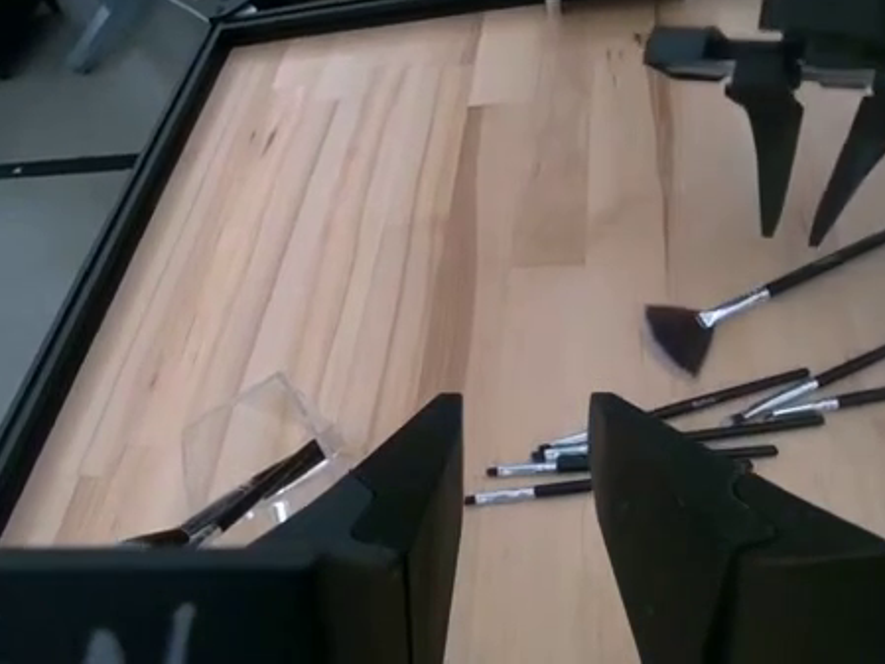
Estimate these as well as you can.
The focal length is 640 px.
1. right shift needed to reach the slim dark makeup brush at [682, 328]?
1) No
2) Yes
2)
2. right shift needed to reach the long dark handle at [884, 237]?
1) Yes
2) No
1)
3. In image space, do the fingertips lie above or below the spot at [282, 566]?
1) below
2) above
2)
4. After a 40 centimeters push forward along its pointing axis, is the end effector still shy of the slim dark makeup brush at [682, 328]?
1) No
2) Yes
1)
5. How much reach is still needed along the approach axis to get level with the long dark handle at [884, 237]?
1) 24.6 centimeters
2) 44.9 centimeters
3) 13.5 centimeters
1)
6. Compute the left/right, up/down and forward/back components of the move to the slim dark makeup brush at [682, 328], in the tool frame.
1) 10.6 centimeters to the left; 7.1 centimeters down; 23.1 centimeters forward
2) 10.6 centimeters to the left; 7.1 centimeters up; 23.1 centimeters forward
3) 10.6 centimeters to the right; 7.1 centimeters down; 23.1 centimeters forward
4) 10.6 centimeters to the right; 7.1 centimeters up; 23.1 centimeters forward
3)
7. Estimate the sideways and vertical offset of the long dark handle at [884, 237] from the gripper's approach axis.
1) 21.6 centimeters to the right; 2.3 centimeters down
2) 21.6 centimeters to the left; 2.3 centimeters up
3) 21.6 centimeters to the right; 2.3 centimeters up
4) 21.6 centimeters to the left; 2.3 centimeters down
1)
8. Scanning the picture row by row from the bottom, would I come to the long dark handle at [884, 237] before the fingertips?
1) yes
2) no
2)
